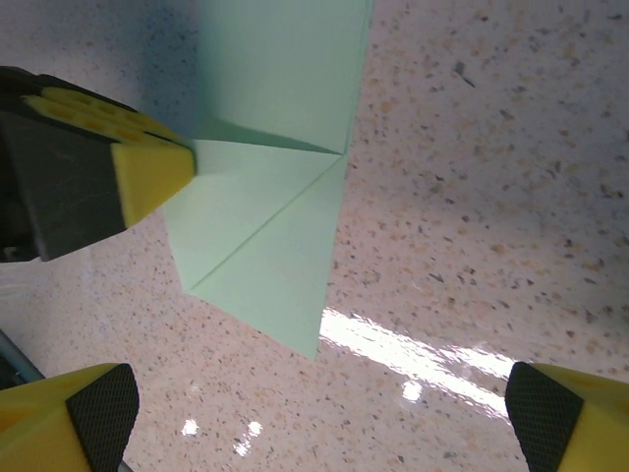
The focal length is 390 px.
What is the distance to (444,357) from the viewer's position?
13.5 centimetres

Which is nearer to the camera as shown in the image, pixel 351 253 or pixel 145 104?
pixel 351 253

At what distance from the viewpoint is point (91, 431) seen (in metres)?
0.08

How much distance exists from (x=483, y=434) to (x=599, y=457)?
0.07 meters

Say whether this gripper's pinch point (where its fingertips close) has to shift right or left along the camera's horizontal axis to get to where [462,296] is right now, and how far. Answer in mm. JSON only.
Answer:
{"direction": "right", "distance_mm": 48}

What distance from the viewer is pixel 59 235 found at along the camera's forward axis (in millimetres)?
147

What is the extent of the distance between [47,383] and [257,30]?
15.5 centimetres

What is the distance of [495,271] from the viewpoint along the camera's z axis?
0.400ft

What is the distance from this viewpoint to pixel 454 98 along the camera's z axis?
123 mm

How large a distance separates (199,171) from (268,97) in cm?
6.1

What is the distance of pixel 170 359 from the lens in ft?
0.81

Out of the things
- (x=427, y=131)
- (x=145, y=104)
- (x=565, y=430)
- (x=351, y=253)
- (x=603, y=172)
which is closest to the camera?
(x=565, y=430)

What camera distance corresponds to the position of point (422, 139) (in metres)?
0.13

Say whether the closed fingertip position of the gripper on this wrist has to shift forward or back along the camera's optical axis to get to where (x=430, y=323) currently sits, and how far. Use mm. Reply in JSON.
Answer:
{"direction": "forward", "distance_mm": 44}

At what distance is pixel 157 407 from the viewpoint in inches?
10.40

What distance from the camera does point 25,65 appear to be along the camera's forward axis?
0.33 meters

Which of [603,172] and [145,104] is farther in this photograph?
[145,104]

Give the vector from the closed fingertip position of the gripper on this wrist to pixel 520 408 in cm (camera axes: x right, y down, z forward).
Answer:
(4.6, 0.4, -0.5)

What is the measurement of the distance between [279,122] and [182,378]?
0.17 metres

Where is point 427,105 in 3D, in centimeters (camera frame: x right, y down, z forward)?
(3.7, -4.5, 12.8)

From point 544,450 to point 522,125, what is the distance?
85 millimetres

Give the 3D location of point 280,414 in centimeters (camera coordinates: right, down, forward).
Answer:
(-1.8, 8.7, 19.0)

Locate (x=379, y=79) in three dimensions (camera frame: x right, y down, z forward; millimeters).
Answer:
(23, -58, 137)

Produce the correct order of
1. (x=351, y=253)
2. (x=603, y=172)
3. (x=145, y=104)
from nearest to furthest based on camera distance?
(x=603, y=172) → (x=351, y=253) → (x=145, y=104)

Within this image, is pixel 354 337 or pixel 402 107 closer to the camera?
pixel 402 107

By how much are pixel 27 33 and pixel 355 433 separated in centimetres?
39.7

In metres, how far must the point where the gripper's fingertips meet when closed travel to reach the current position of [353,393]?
0.08
